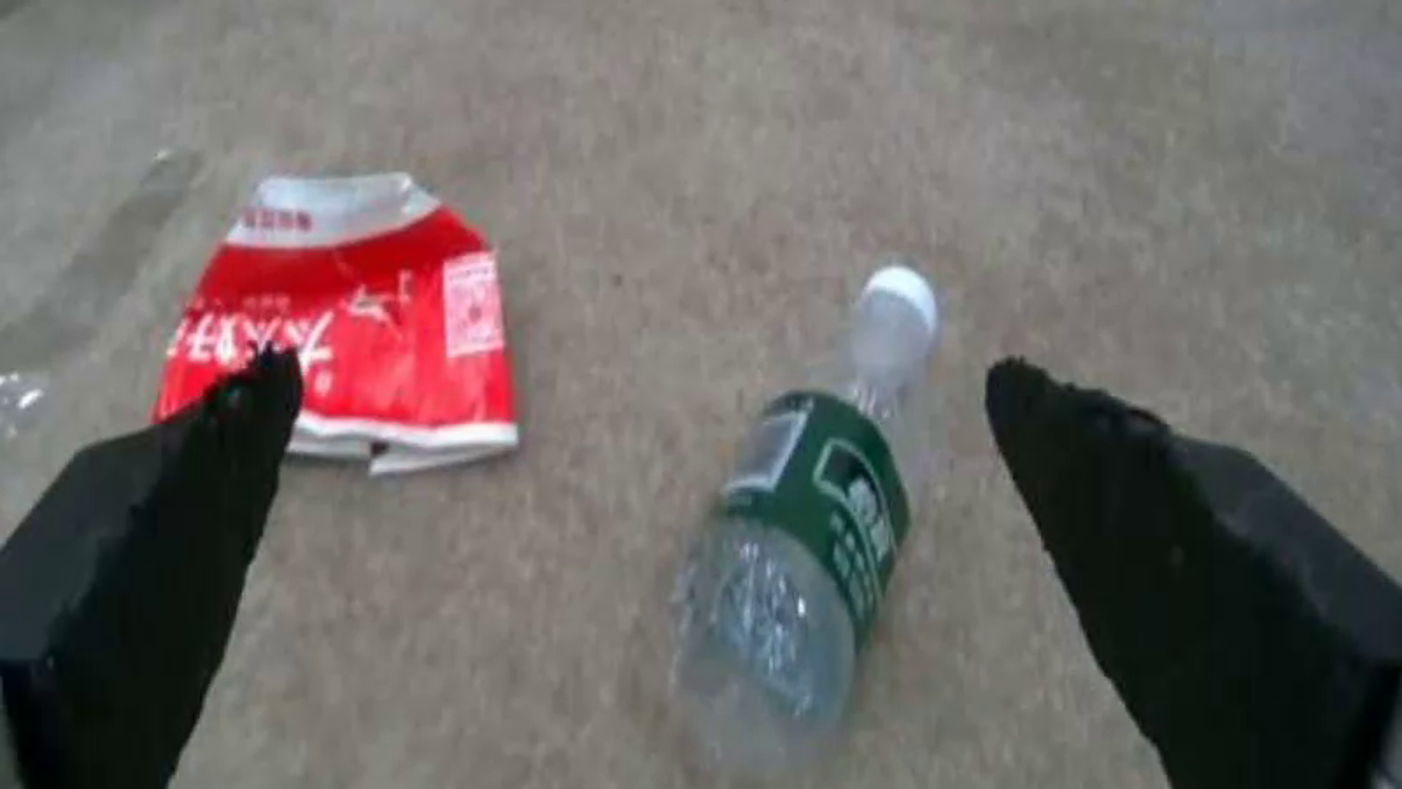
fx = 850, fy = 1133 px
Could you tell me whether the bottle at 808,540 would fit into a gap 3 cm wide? No
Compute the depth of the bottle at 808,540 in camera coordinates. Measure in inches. Approximately 10.0 in
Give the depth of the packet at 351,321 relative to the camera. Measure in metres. Approximately 0.372 m
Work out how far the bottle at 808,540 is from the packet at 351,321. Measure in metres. Approximately 0.213 m
